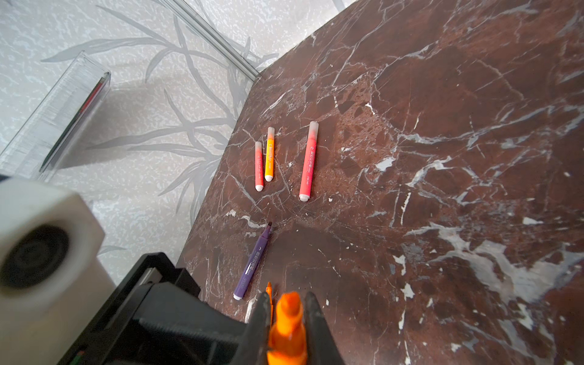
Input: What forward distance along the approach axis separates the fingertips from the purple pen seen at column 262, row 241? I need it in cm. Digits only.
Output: 19.5
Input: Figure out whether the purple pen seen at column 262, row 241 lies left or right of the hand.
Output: left
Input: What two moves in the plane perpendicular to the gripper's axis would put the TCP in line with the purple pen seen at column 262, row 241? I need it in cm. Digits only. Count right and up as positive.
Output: (-3.2, -13.8)
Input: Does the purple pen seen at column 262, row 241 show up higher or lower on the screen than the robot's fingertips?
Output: higher
